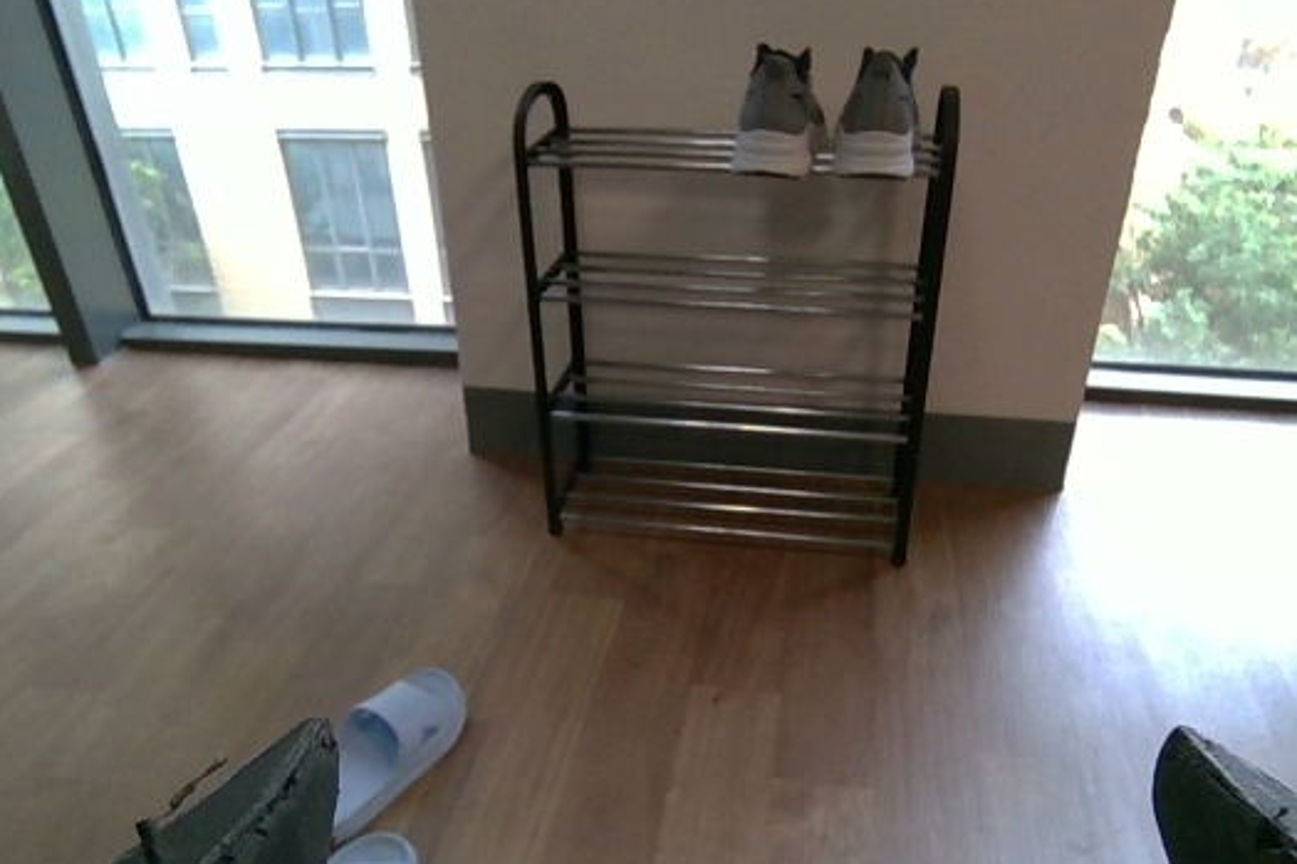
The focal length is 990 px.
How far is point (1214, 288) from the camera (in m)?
1.536
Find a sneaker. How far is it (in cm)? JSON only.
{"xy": [783, 122], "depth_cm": 101.6}
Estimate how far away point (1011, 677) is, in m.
1.026
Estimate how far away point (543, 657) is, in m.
1.052
